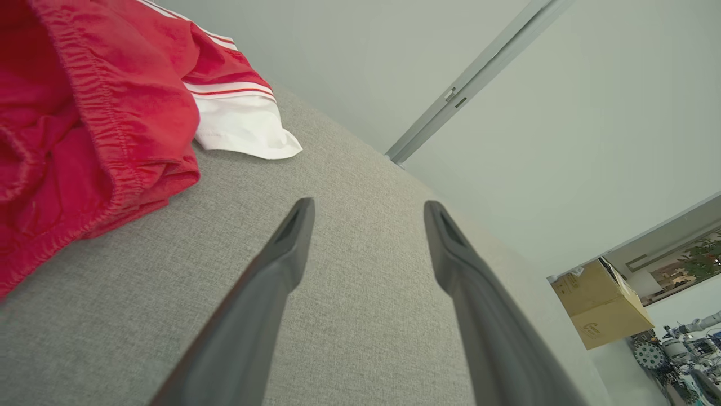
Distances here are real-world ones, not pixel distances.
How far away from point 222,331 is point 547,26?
0.739 metres

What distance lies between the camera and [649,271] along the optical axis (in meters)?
2.636

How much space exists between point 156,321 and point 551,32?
2.503 feet

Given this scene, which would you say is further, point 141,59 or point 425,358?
point 425,358

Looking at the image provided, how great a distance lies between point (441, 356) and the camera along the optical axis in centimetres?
24.2

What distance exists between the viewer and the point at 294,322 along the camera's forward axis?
0.179 metres

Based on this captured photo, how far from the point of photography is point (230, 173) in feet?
0.702

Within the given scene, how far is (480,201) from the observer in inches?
33.09

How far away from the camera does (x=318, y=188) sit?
0.271 meters

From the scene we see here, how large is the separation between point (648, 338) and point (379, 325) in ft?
8.450

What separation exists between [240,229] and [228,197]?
1.08 inches

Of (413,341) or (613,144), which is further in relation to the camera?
(613,144)

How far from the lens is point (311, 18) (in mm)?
510

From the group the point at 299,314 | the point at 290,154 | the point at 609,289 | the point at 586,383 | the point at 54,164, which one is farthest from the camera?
the point at 609,289

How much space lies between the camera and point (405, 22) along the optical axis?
529mm

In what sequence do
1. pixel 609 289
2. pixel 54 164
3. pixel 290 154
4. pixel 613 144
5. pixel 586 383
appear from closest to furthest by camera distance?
1. pixel 54 164
2. pixel 290 154
3. pixel 586 383
4. pixel 613 144
5. pixel 609 289

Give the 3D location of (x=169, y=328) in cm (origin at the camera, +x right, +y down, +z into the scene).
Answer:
(-9.8, 6.8, 13.7)

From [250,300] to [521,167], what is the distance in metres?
0.845

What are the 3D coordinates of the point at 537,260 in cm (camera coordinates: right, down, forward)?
(64.5, 23.9, 98.6)

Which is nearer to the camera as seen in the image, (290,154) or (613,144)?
(290,154)

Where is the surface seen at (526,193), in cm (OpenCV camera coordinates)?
(49.6, -0.6, 81.1)

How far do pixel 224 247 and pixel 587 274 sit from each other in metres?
1.246

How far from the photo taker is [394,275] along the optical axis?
266 mm
